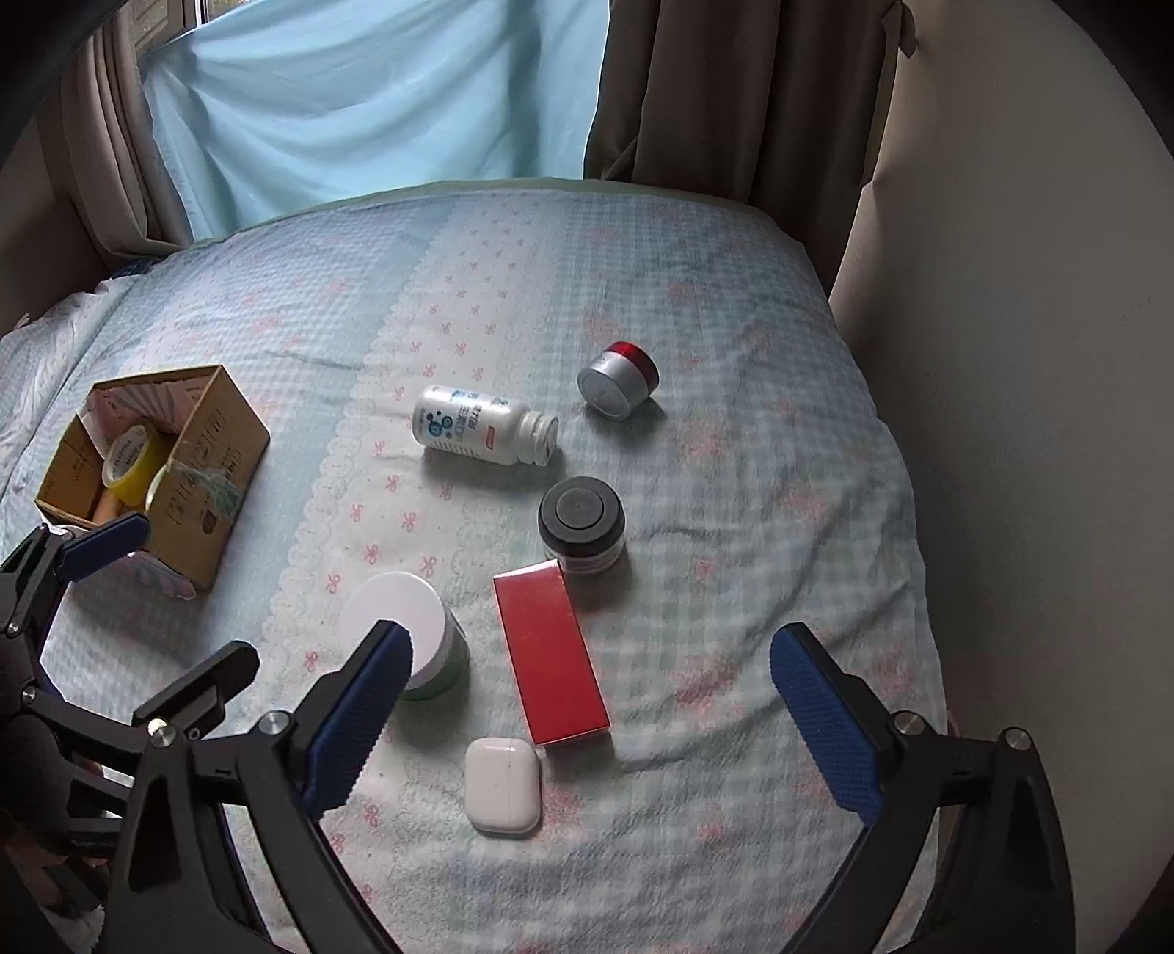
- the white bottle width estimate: 4.6 cm
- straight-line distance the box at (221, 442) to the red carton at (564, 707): 34.5 cm
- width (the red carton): 4.1 cm
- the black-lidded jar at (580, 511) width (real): 5.2 cm
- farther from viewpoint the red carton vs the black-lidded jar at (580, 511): the black-lidded jar
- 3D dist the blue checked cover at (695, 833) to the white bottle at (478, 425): 30.2 cm
